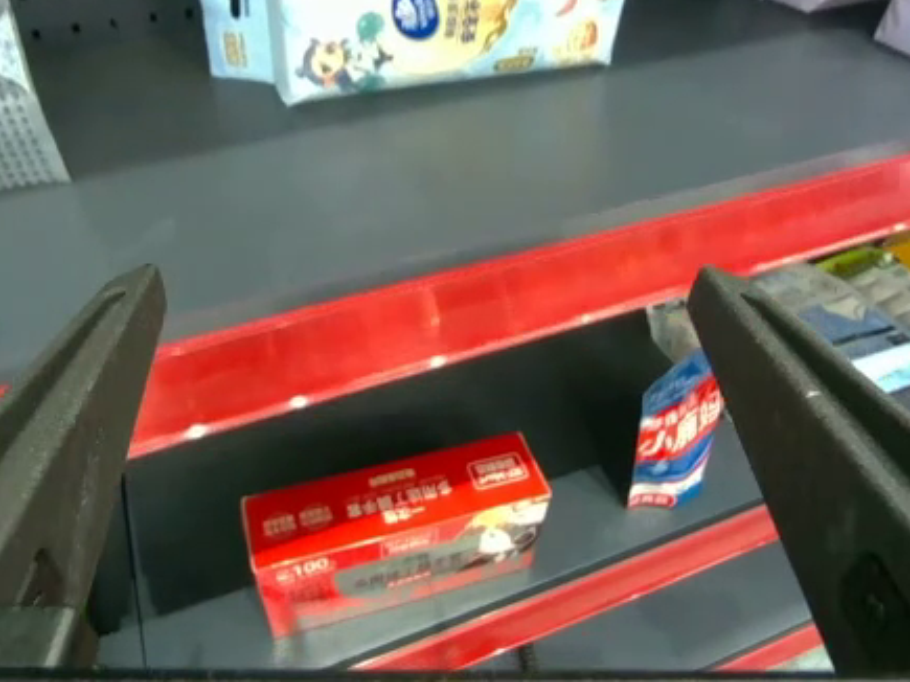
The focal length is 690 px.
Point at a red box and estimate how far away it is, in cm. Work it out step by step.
Location: (392, 536)
Edge pixels: (251, 572), (547, 483)
Size in the image = √((547 − 251)² + (572 − 483)²) = 309 px
Real size ≈ 23.9 cm
Depth = focal length × real size ÷ size in the image = 690 × 23.9 ÷ 309 = 53.4 cm
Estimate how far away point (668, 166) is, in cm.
33.4
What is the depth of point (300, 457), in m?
0.72
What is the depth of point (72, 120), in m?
0.39
